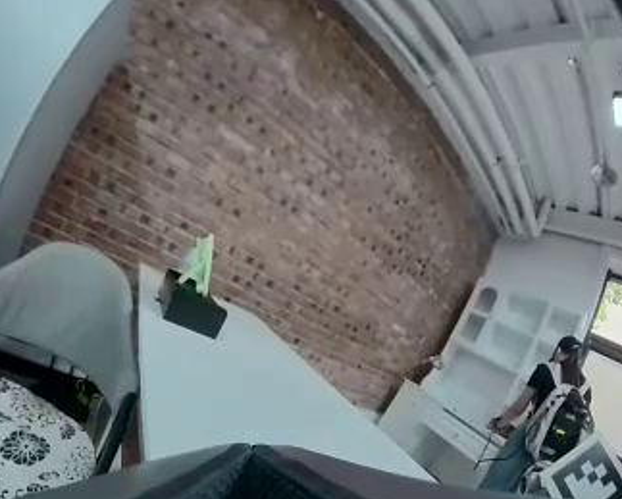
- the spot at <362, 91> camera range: 5.7 ft
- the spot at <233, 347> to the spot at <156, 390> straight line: 1.2 ft
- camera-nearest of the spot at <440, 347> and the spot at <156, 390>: The spot at <156, 390>
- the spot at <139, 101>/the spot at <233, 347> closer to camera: The spot at <233, 347>
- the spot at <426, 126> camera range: 7.0 ft
